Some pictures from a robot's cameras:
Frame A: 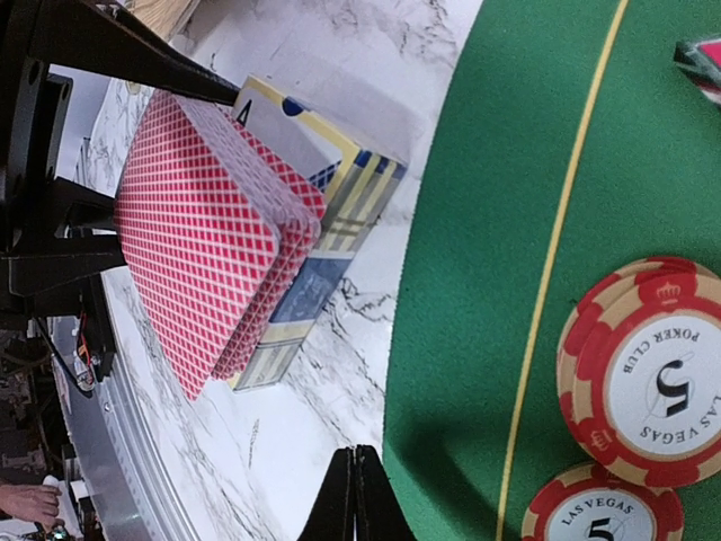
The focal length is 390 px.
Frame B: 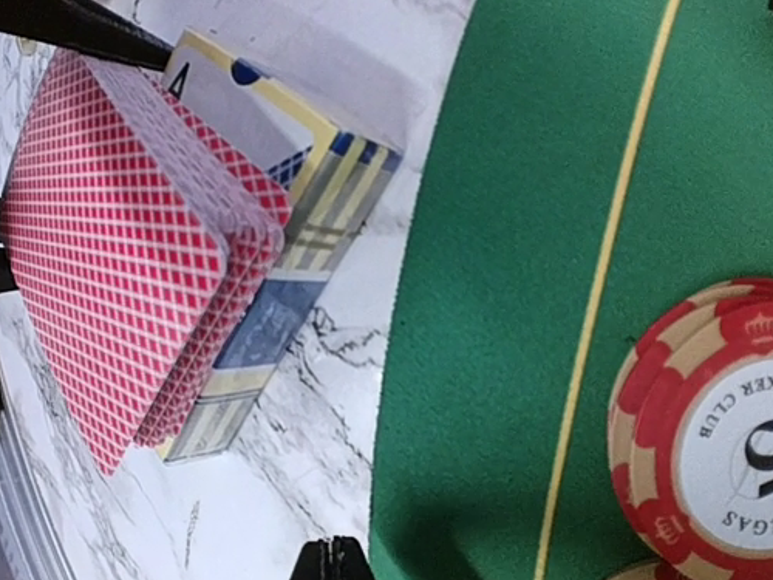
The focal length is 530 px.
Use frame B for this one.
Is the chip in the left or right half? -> right
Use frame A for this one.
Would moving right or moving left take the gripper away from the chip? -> left
